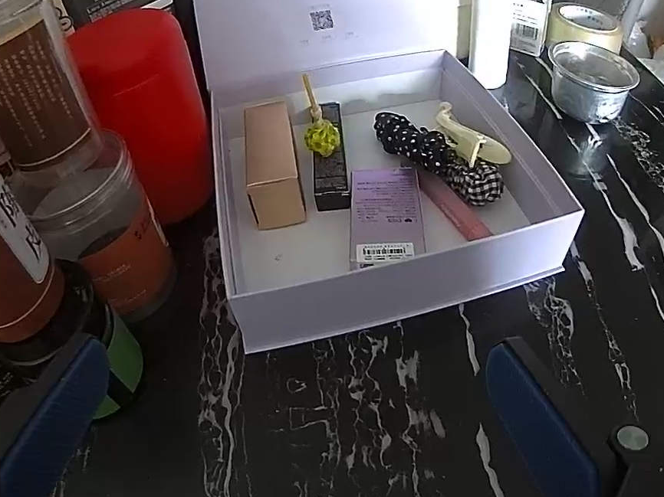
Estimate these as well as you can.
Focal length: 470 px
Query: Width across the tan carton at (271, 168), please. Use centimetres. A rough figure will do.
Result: 4cm
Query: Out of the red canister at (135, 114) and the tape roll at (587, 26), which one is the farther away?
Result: the tape roll
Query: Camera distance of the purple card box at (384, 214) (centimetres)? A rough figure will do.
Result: 32cm
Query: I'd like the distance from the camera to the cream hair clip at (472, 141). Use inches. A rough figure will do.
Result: 13in
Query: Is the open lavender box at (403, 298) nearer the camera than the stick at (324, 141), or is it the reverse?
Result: the open lavender box
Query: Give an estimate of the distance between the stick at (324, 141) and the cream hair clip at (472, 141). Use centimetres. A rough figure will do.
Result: 11cm
